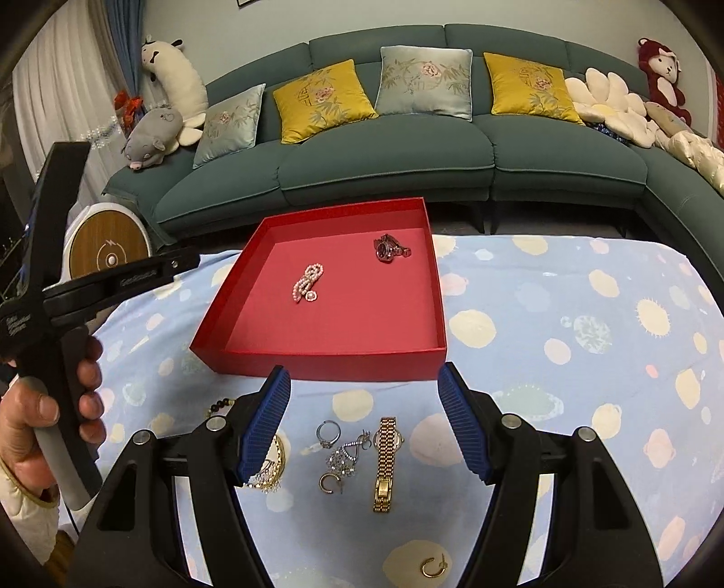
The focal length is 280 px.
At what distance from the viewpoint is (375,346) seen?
26.2 centimetres

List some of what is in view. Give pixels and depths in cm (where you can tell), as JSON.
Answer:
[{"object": "shallow square red cardboard tray", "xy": [317, 360], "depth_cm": 21.3}, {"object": "gold link watch", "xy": [387, 462], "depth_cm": 18.2}, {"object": "silver ring", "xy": [328, 432]}]

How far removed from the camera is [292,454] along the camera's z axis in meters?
0.198

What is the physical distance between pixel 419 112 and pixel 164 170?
124.0 centimetres

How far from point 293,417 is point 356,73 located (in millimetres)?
1405

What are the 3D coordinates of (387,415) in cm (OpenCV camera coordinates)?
(2.1, 10.0, 21.1)

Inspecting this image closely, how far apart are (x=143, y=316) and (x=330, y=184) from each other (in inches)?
25.92

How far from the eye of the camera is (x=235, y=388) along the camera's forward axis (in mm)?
253

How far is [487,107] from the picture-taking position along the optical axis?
36.39 inches

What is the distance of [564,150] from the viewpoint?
627 mm

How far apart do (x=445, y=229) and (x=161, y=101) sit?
2020 millimetres

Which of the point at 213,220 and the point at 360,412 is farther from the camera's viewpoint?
the point at 213,220

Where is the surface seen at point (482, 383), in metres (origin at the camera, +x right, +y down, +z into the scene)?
(0.102, 0.077, 0.213)

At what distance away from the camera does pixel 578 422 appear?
6.34 inches

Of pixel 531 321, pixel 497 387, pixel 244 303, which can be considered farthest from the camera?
pixel 244 303

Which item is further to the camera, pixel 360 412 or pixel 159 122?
pixel 159 122

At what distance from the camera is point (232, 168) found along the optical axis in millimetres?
944

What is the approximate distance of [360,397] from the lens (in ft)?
0.745
